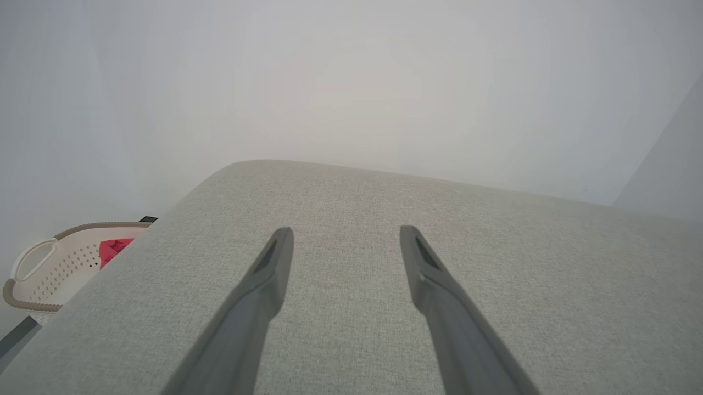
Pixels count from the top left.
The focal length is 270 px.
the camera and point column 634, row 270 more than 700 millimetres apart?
No
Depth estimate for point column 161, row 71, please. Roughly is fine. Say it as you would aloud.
Five hundred seventy millimetres
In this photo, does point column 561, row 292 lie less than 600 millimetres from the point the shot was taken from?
Yes
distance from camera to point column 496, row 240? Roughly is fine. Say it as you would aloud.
Three hundred millimetres
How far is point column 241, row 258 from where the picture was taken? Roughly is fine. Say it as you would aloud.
Two hundred seventy-three millimetres
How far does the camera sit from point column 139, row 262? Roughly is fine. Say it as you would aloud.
Two hundred seventy millimetres
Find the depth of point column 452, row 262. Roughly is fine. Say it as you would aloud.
Two hundred seventy-two millimetres
